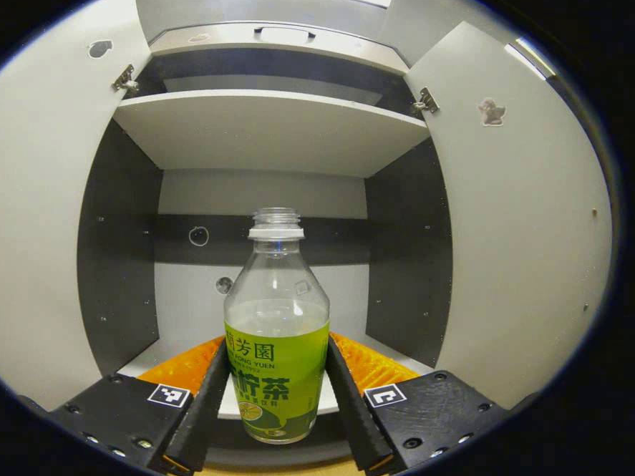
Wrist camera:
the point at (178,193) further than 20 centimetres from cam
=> Yes.
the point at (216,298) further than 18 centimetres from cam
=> Yes.
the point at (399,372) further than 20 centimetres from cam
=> No.
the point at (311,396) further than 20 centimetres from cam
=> No.
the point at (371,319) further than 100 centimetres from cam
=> No.
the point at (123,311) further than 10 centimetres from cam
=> Yes.
